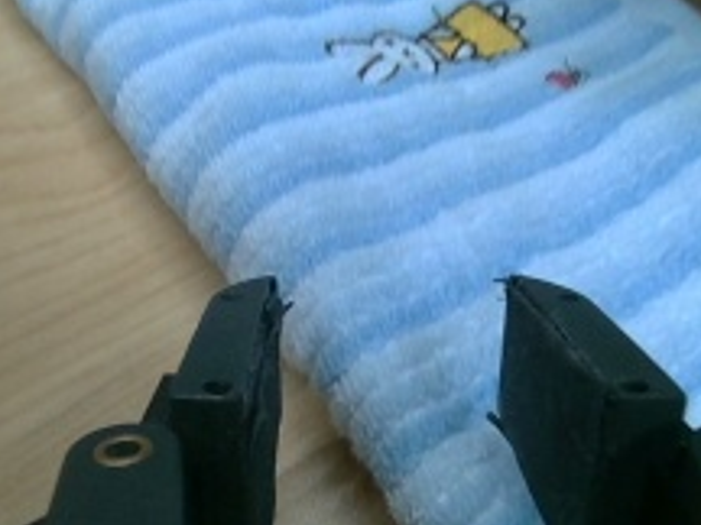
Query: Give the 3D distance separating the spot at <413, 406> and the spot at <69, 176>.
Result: 10.2 cm.
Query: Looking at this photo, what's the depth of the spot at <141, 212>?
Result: 16.3 cm.
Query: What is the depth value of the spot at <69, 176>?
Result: 16.8 cm.
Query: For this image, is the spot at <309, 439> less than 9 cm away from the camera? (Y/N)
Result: N.
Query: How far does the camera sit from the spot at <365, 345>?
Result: 12.6 cm.
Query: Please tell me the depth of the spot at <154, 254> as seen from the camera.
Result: 15.5 cm.
